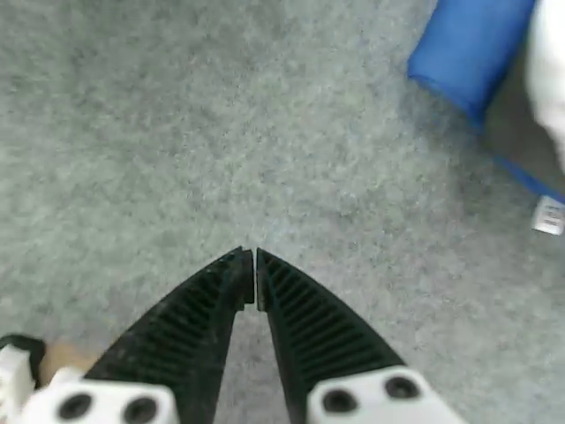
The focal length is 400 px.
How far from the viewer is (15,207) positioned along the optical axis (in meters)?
0.155

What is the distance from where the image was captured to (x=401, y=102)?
171 mm

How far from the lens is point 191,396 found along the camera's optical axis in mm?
80

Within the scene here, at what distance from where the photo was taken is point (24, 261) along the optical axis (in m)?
0.160

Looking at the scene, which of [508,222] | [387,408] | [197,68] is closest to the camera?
[387,408]

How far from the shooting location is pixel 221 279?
0.378 ft

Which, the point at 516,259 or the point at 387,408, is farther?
the point at 516,259

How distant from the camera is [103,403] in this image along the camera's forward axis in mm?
72

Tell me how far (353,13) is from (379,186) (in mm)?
72

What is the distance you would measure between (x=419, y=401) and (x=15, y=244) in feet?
0.510

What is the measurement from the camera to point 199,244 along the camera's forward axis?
171 millimetres

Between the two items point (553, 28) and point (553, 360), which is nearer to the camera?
point (553, 28)

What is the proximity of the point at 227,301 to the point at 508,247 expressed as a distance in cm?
15.7

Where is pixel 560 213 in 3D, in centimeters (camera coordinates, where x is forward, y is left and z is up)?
(19.7, -13.9, -0.3)

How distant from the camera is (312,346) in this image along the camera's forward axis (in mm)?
91

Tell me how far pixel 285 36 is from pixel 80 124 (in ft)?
0.277

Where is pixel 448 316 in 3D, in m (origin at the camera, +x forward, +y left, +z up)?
(0.205, -0.087, -0.056)

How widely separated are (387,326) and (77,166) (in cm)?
15.8

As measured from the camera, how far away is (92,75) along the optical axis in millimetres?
147

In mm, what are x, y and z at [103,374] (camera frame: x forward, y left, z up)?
(81, 35, -34)

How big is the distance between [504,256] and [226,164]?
0.145 metres

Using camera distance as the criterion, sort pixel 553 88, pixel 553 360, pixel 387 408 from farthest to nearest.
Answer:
pixel 553 360 → pixel 553 88 → pixel 387 408

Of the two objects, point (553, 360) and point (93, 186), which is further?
point (553, 360)
